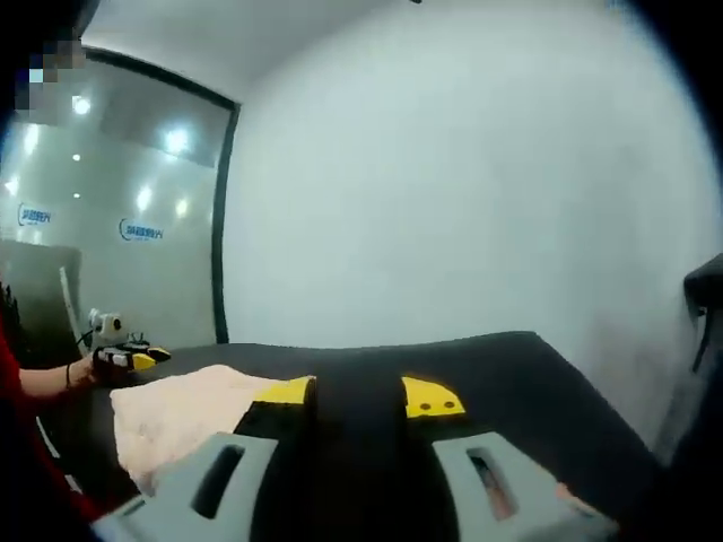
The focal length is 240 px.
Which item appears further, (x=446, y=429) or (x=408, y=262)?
(x=408, y=262)

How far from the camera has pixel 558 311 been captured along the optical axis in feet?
1.393

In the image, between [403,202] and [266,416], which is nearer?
[266,416]

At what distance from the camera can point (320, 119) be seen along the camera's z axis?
819mm

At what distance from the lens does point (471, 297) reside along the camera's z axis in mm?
545

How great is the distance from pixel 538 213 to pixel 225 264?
4.184 ft

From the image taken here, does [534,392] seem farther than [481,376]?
No

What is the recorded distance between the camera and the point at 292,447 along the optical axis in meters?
0.055

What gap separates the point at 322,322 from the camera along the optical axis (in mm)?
758

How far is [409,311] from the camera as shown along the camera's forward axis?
2.042ft

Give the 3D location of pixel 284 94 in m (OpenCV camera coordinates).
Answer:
(-0.405, -0.933, 0.958)

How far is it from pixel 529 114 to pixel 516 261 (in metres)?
0.454

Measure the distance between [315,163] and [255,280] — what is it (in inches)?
20.93

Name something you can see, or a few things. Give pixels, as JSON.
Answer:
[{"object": "towel", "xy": [182, 412]}]

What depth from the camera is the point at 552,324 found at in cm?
42.9

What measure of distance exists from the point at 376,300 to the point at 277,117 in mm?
1001

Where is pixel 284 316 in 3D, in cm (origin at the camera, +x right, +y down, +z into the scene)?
(-28.5, 17.3, 84.4)

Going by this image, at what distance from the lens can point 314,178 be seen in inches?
31.74
